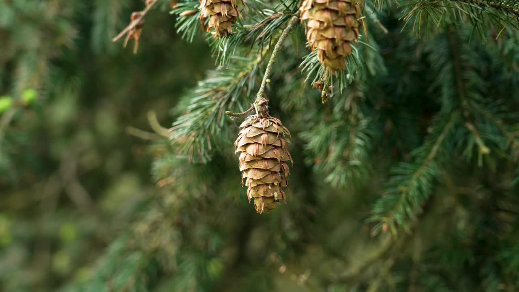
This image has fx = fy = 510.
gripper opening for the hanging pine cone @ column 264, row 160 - 3.4 cm
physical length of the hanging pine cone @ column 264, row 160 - 6.4 cm
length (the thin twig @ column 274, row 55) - 6.1 cm
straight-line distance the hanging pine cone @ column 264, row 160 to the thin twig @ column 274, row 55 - 6.8 cm
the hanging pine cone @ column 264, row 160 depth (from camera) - 33.7 cm
